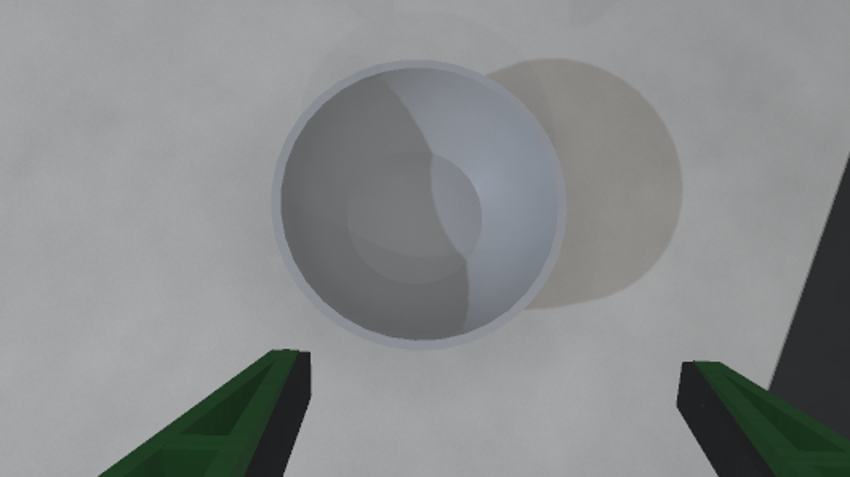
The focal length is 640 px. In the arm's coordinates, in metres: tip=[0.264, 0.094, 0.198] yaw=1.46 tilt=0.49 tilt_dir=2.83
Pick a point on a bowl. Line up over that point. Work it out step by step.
Bowl: at (418, 205)
Where the gripper would land: (424, 353)
Offset right in the picture: about -0.004 m
Offset up in the picture: about 0.054 m
Picture right, in the arm's axes = (cos(yaw), sin(yaw)) = (cos(1.46), sin(1.46)) = (0.111, 0.994)
Picture up, in the arm's axes = (-sin(yaw), cos(yaw)) = (-0.994, 0.111)
Move = offset right * picture right + offset up * picture up = -0.004 * (0.111, 0.994) + 0.054 * (-0.994, 0.111) = (-0.054, 0.002) m
Target = tip + move = (0.264, 0.094) + (-0.054, 0.002) = (0.210, 0.096) m
Distance to move = sqrt((-0.054)^2 + 0.002^2) = 0.054 m
Lined up to begin with (within 0.02 m)? 0.054 >= 0.02, so no
